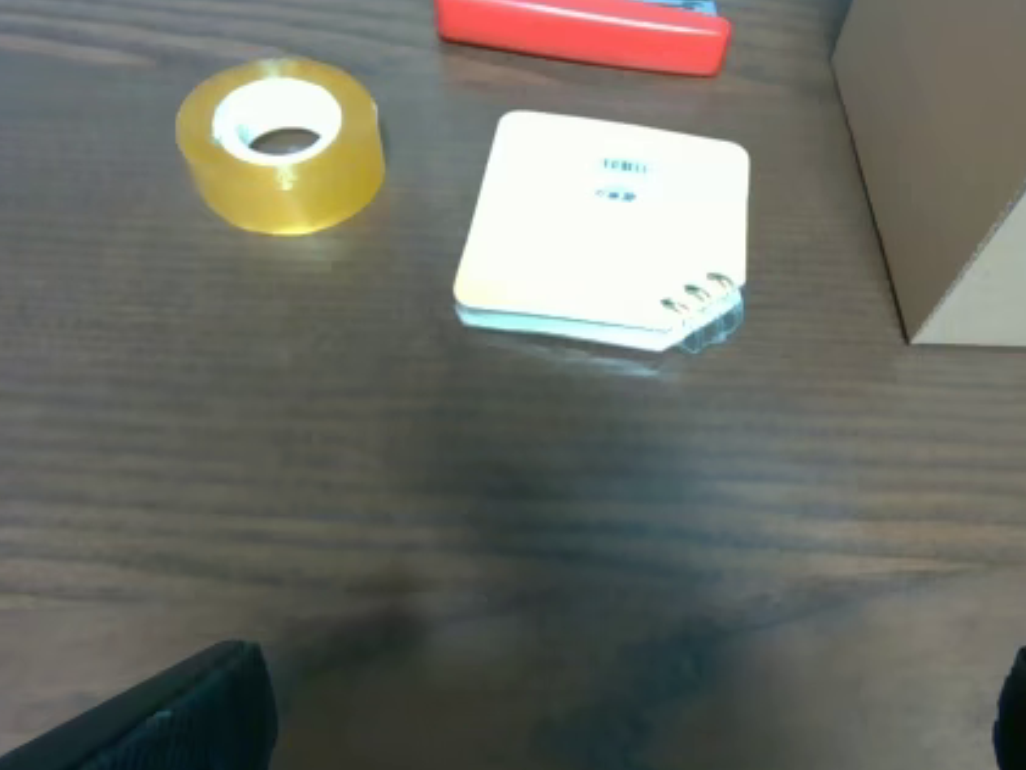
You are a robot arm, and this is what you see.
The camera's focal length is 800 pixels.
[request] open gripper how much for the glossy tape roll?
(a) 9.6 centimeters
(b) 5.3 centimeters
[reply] b
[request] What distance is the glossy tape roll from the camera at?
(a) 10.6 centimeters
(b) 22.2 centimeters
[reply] b
